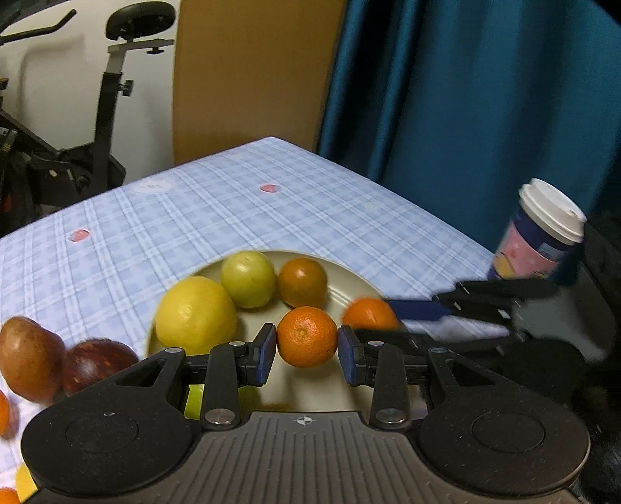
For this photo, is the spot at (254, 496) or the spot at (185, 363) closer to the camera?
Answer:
the spot at (254, 496)
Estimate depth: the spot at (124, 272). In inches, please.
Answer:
around 9.5 inches
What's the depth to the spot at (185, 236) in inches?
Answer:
around 11.5 inches
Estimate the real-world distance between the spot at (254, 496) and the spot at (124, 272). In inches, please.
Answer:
around 10.4 inches
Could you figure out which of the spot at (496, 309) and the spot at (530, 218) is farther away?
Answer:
the spot at (530, 218)
